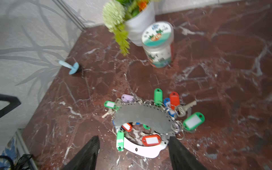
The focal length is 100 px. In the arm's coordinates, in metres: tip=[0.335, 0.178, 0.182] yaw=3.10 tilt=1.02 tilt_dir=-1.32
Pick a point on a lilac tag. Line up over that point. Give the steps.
Lilac tag: pixel (127, 98)
Where the gripper would land: (161, 139)
Gap right in the image ≈ -0.091 m
Gap up in the image ≈ 0.112 m
Image right, in the arm's axes = (cos(yaw), sin(yaw)) = (cos(3.10), sin(3.10)) = (-0.999, 0.042)
Image up, in the arm's axes = (-sin(yaw), cos(yaw)) = (-0.042, -0.999)
Move = gap right · image right + gap up · image up = -0.091 · (-0.999, 0.042) + 0.112 · (-0.042, -0.999) = (0.086, -0.116) m
Target = tip + move = (0.335, 0.178) + (0.086, -0.116) = (0.421, 0.062) m
Distance to move = √(0.086² + (-0.116)²) = 0.144 m
Already lined up (within 0.02 m)? 0.144 ≥ 0.02, so no
